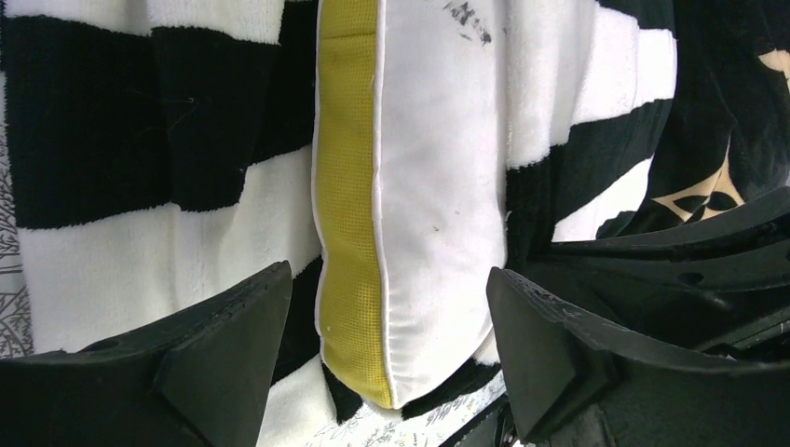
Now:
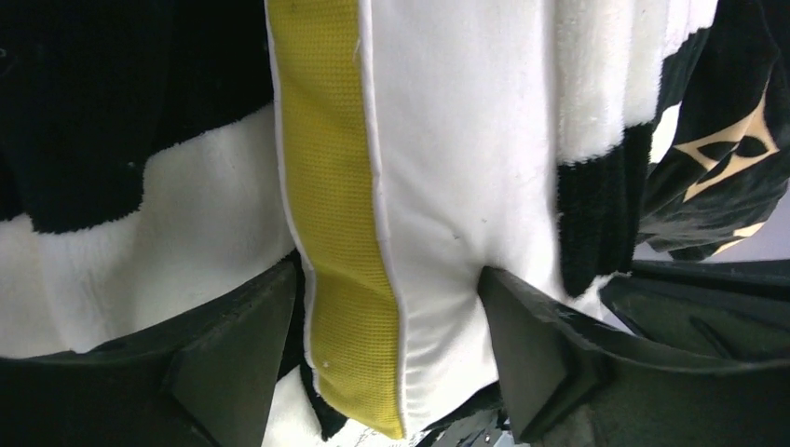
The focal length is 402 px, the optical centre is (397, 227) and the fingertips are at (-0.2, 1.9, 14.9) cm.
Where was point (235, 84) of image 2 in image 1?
[298, 125]
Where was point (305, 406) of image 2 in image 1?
[324, 388]
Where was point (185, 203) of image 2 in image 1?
[257, 206]
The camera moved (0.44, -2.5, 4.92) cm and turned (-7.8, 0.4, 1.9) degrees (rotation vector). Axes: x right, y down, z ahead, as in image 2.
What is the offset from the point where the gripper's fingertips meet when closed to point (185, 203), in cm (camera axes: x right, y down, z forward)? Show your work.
In image 1: (257, 206)
Lens distortion: small
With the camera's turn undone = (257, 206) rotated by (7.8, -0.4, -1.9) degrees = (250, 155)
Shift in x = 250 - 185 = 65 px
Pixels from centre = 250 - 397 = -147 px
Depth = (focal length · move right - pixels from centre · move ahead) / shift = (402 · 0.44 - (-147) · 4.92) / 65 = (176.88 - (-723.24)) / 65 = 900.12 / 65 = 13.8 cm
Right of the camera = (x - centre x) · depth / focal length = (185 - 397) · 13.8 / 402 = -7.3 cm
Down from the camera = (y - centre y) · depth / focal length = (203 - 227) · 13.8 / 402 = -0.8 cm
From the fingertips = (right, down, depth) - fingertips = (-7.3, -0.8, 13.8) - (-0.2, 1.9, 14.9) = (-7.1, -2.7, -1.1) cm
Between the fingers? no
